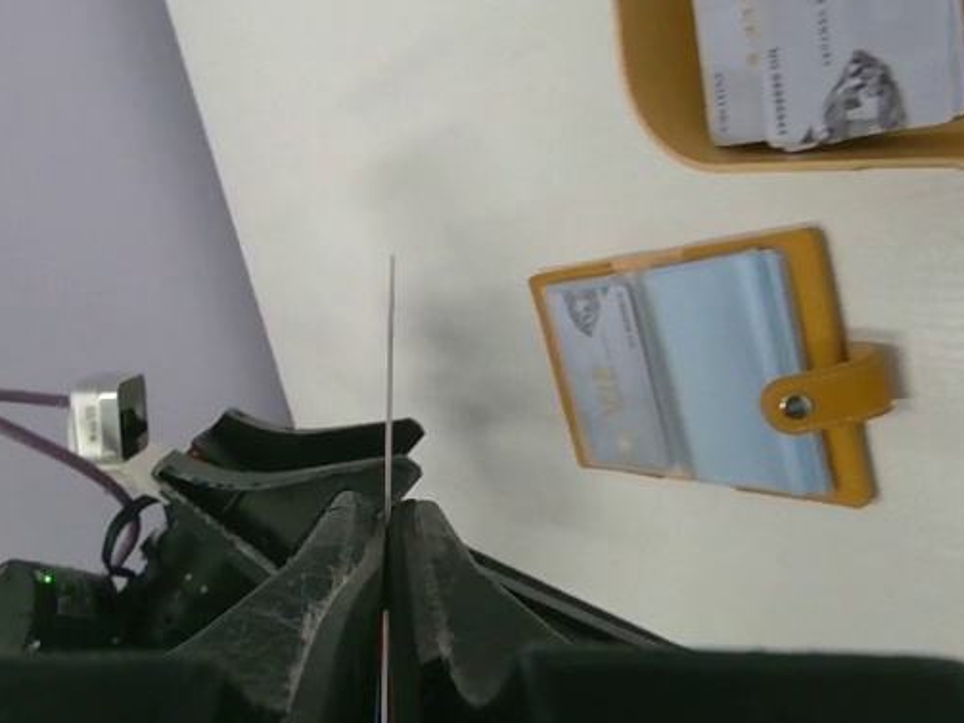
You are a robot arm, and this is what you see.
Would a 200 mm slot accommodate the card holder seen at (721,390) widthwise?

yep

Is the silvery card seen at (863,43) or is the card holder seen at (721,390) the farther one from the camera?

the card holder

